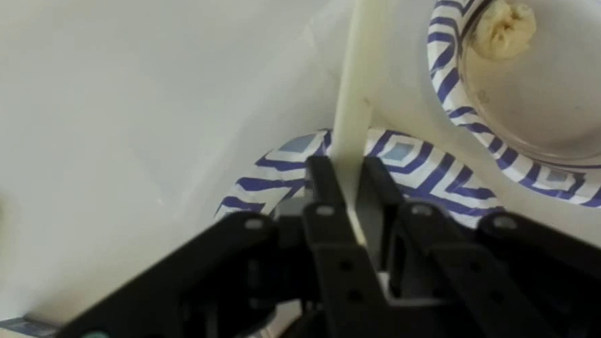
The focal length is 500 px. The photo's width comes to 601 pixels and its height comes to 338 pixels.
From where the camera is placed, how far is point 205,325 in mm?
102

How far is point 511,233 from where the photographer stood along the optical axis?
123mm

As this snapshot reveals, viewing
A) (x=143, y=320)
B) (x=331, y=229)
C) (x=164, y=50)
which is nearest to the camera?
(x=143, y=320)

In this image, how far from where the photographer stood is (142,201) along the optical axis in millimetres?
272

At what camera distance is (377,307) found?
0.291 ft

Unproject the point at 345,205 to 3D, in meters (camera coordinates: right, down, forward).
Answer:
(0.012, 0.010, 0.137)

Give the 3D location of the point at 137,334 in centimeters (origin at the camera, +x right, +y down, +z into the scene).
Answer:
(-2.8, 2.8, 8.5)

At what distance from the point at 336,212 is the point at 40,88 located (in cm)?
22.8

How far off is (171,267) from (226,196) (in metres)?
0.163

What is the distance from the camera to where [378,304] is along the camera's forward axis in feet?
0.294

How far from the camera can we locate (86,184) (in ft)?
0.891

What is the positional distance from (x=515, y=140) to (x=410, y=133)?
5.4 centimetres

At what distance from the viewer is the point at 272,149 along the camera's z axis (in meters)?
0.279

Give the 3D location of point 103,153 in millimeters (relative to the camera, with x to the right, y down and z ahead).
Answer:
(-113, -9, 275)

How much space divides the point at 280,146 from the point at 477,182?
10.3 centimetres

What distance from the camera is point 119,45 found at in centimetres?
28.7

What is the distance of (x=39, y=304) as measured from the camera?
10.22 inches

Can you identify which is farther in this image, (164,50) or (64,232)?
(164,50)

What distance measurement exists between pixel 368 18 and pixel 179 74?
0.163m

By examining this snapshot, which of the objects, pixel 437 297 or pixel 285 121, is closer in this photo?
pixel 437 297

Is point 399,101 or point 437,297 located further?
point 399,101

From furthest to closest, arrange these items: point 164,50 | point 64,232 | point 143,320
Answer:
point 164,50 > point 64,232 > point 143,320

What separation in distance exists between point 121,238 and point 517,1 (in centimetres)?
26.2
